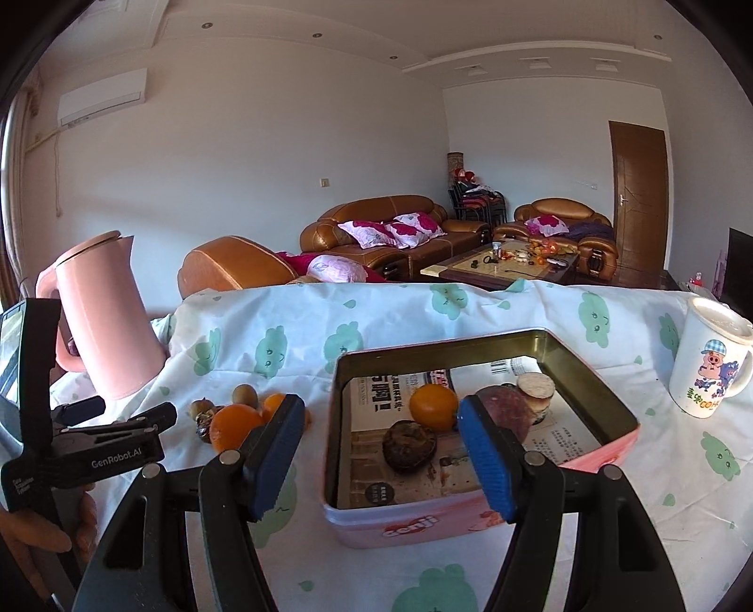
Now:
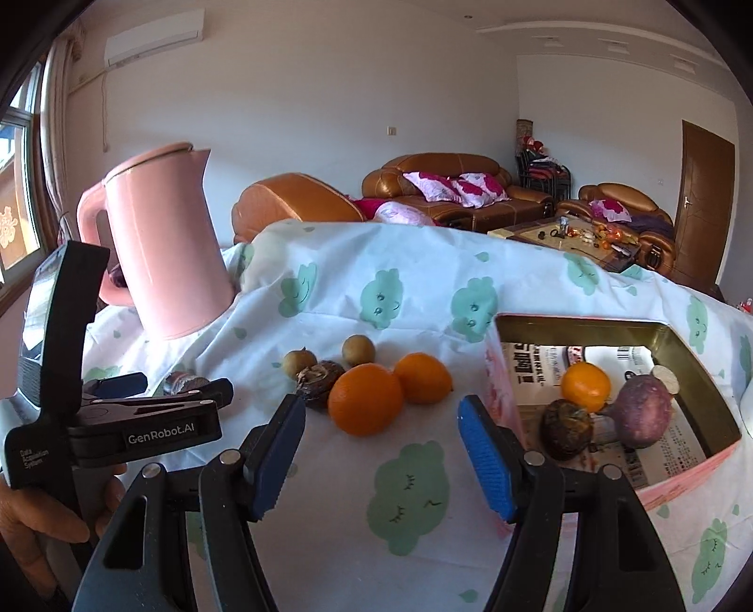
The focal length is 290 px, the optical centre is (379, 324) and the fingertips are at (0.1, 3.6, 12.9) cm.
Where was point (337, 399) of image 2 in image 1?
[213, 432]
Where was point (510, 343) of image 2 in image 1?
[367, 377]
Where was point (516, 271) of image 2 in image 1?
[380, 311]
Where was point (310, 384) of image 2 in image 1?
[202, 424]
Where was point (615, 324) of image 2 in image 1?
[482, 341]
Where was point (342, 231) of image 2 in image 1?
[241, 298]
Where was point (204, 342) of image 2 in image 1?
[139, 399]
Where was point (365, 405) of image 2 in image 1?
[232, 436]
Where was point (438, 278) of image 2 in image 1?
[313, 329]
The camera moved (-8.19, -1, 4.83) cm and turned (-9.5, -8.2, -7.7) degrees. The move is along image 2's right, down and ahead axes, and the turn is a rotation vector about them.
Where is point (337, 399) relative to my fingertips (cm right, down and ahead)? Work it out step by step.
Match in image 1: (213, 432)
Lens distortion: too large to triangulate
Depth by eye ~ 16.2 cm
Right of the camera ~ -2.5 cm
Down from the camera ~ 4.3 cm
Offset = (right, down, depth) - fingertips = (-2.5, 4.3, 16.2) - (0.1, 3.6, 12.9) = (-2.6, 0.7, 3.3) cm
Between the fingers? no
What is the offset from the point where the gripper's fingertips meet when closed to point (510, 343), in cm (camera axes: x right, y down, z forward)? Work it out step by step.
Match in image 1: (367, 377)
Lens distortion: too large to triangulate
Depth by eye ~ 21.6 cm
Right of the camera ~ 10.5 cm
Down from the camera ~ 1.6 cm
Offset = (right, down, depth) - fingertips = (10.5, 1.6, 21.6) - (0.1, 3.6, 12.9) = (10.4, -2.0, 8.7) cm
Between the fingers? no
